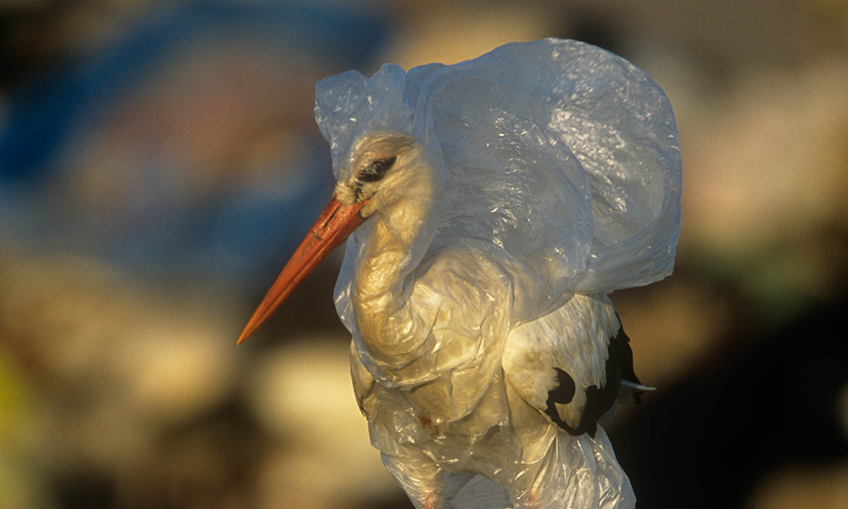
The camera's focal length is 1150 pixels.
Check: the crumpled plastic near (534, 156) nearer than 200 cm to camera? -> Yes.
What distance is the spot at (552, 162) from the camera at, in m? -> 0.940 m.
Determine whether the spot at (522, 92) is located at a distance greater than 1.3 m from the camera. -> No.
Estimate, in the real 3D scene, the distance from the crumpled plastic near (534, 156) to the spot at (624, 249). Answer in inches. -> 4.5 in.
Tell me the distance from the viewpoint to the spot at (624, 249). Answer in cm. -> 97.5 cm.
